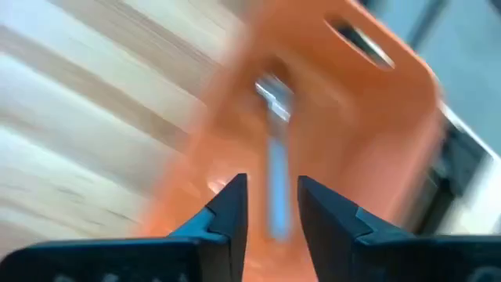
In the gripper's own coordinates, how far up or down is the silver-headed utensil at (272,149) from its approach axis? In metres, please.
0.03 down

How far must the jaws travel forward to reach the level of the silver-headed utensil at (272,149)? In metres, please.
0.11

